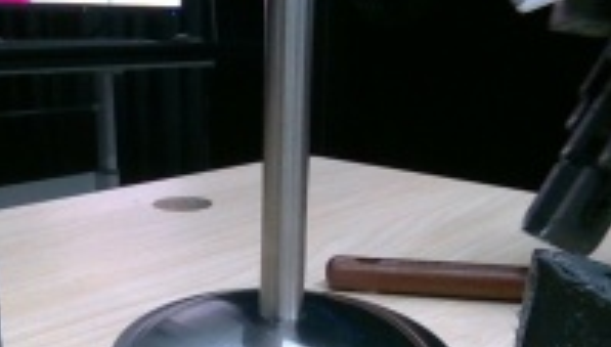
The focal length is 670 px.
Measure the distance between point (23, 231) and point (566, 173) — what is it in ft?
1.126

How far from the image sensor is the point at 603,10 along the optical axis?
0.337 metres

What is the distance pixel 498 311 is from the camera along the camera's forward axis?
13.71 inches

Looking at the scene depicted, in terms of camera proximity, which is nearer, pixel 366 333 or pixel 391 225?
pixel 366 333

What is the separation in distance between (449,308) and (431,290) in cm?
1.7

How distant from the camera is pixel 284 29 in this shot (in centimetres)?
26.1

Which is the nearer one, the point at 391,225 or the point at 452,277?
the point at 452,277

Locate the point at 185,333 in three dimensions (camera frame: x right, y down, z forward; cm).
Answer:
(-5.3, 7.0, 28.5)

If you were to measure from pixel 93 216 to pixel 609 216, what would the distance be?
343mm

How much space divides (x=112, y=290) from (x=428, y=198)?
30.5 centimetres

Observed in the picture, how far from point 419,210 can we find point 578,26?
0.708 ft

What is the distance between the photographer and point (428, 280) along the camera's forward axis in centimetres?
36.1

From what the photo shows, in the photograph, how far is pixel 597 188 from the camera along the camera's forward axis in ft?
1.101

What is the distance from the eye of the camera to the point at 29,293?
1.121ft

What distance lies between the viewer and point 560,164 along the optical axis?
370 millimetres

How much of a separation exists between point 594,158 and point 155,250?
10.07 inches

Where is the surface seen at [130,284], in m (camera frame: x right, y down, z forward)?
(-0.099, 0.062, 0.363)

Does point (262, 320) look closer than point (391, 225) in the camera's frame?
Yes

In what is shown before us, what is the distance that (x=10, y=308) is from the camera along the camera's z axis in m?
0.322

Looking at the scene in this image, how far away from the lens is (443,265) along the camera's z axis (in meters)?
0.366

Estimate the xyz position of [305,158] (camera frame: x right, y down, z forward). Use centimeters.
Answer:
(-0.1, -0.6, 27.3)
